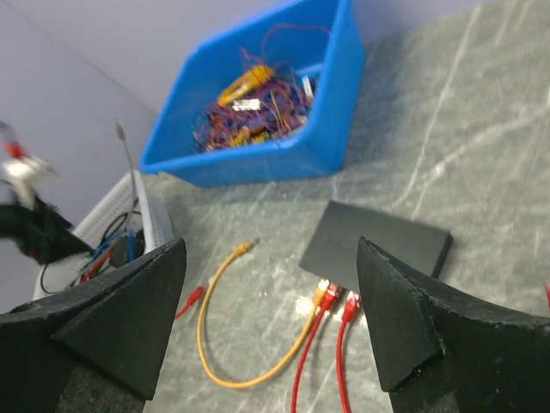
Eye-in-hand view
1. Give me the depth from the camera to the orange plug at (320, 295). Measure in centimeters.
roughly 41.4 cm
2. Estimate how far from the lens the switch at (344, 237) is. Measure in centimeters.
roughly 41.9 cm
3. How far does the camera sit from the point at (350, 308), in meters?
roughly 0.385 m
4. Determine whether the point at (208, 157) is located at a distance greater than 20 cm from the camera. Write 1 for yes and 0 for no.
1
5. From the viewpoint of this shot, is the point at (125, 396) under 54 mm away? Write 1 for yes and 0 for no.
0
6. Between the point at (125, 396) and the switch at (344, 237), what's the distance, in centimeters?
roughly 34.8 cm
